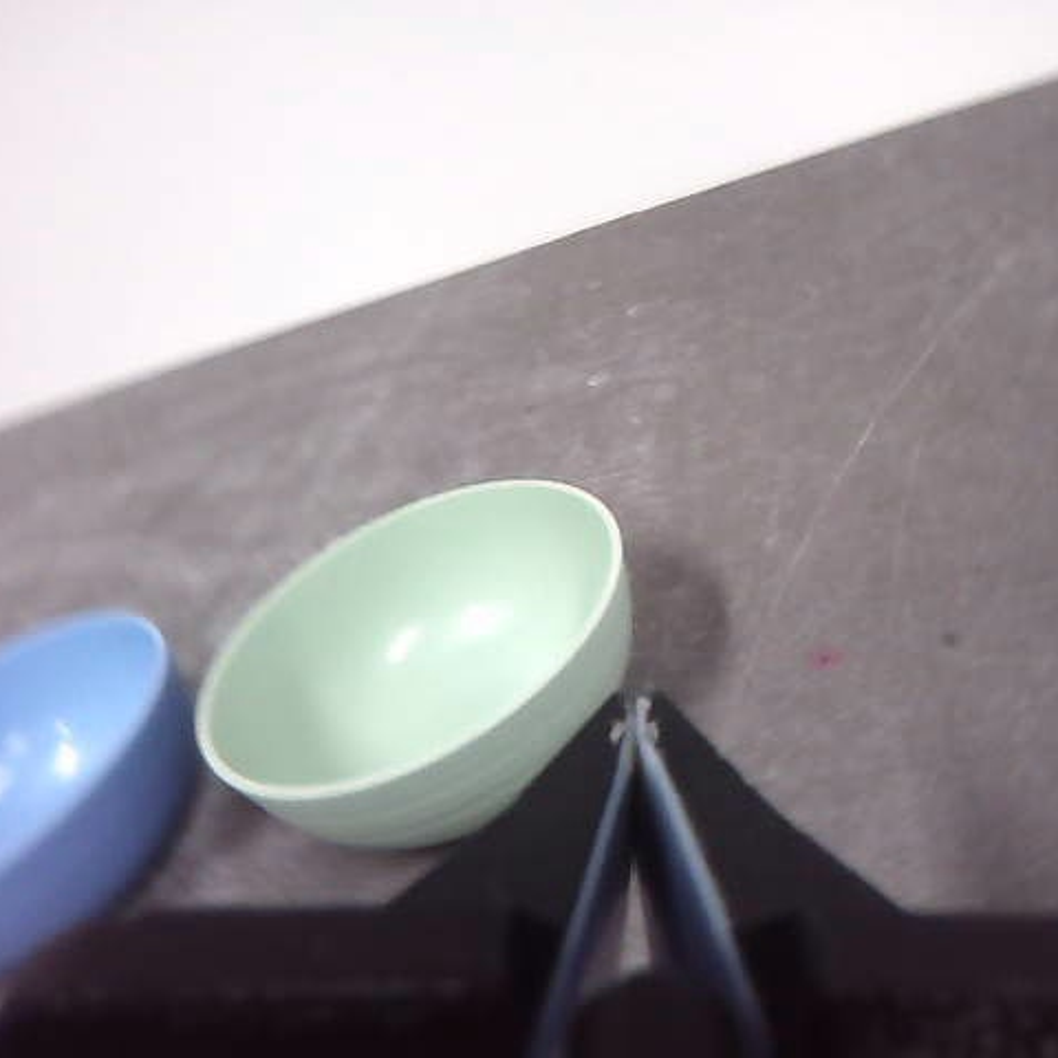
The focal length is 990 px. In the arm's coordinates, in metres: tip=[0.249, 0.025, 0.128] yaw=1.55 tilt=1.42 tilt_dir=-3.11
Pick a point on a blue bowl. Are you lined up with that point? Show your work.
Blue bowl: at (34, 781)
Going straight down, the gripper lands: below the picture
Gap right in the picture ≈ -0.278 m
Gap up in the picture ≈ 0.177 m
Picture right, in the arm's axes = (cos(yaw), sin(yaw)) = (cos(1.55), sin(1.55)) = (0.021, 1.000)
Picture up, in the arm's axes = (-sin(yaw), cos(yaw)) = (-1.000, 0.021)
Move = gap right × picture right + gap up × picture up = -0.278 × (0.021, 1.000) + 0.177 × (-1.000, 0.021) = (-0.183, -0.274) m
Target = tip + move = (0.249, 0.025) + (-0.183, -0.274) = (0.066, -0.249) m
Length of the move = √((-0.183)² + (-0.274)²) = 0.329 m
Lined up (within 0.02 m)? 0.329 ≥ 0.02, so no
